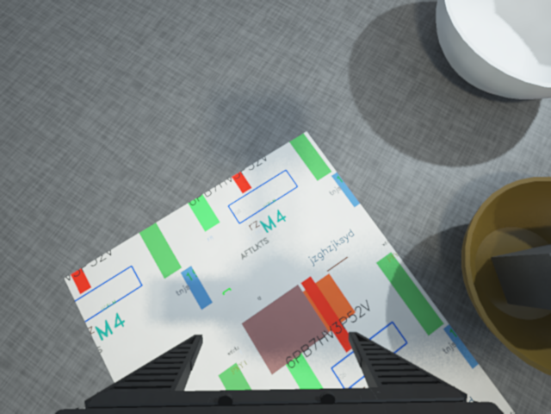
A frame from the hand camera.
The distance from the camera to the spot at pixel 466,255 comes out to 172mm.
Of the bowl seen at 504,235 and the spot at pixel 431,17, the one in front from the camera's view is the bowl seen at 504,235.
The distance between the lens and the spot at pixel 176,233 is 207mm.
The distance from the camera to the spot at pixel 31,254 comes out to 202mm.
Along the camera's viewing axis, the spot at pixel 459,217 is 214mm out.
